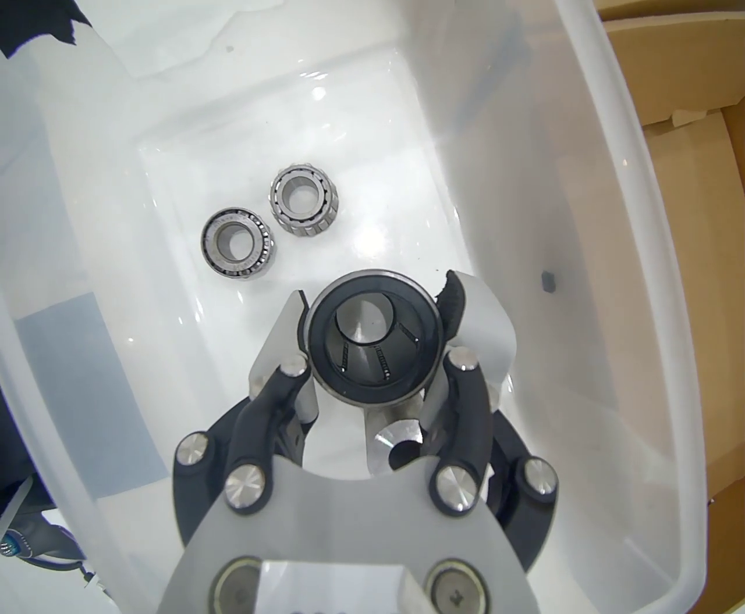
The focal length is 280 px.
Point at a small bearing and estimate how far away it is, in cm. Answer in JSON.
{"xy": [304, 186], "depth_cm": 15.8}
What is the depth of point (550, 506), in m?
0.062
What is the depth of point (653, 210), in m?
0.069
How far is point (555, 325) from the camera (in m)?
0.118
